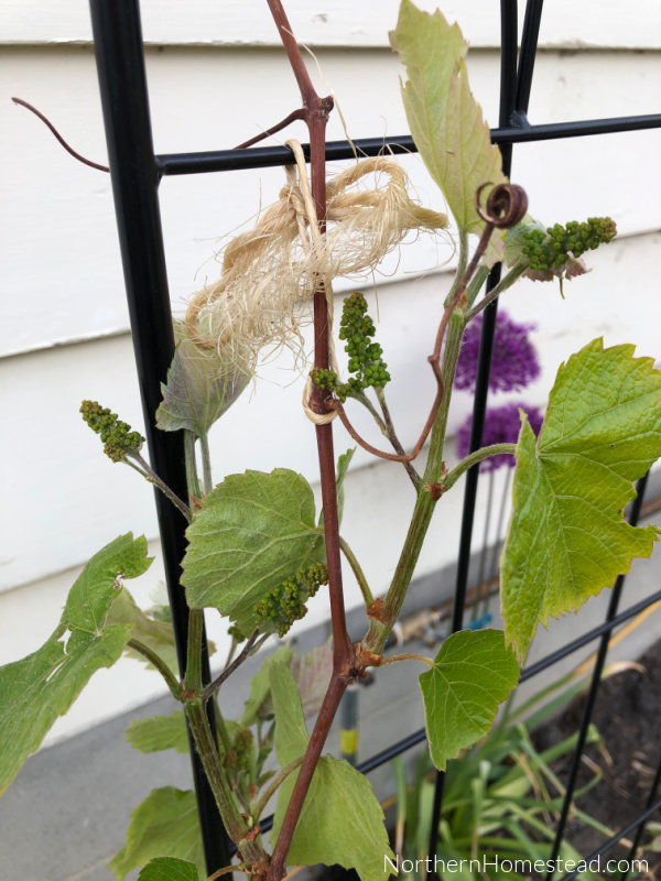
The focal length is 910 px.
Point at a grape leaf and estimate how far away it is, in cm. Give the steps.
Position in the image: (250, 541)
Opposite edges: (199, 607), (299, 475)
Size in the image = sqrt((299 - 199)^2 + (607 - 475)^2) = 166 px
True size ≈ 6.3 cm
Depth = focal length * true size / size in the image = 910 * 6.3 / 166 = 34.5 cm
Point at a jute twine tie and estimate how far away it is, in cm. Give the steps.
Position in the image: (303, 261)
Opposite edges: (199, 347), (402, 169)
Size in the image = sqrt((402 - 199)^2 + (347 - 169)^2) = 270 px
True size ≈ 9.9 cm
Depth = focal length * true size / size in the image = 910 * 9.9 / 270 = 33.4 cm
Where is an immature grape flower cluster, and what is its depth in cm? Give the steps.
Position in the image: (356, 351)
Opposite edges: (343, 402), (361, 294)
Size in the image = sqrt((361 - 343)^2 + (402 - 294)^2) = 109 px
True size ≈ 3.8 cm
Depth = focal length * true size / size in the image = 910 * 3.8 / 109 = 31.7 cm
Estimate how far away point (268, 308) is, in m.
0.335
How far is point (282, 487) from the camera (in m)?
0.346
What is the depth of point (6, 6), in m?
0.478
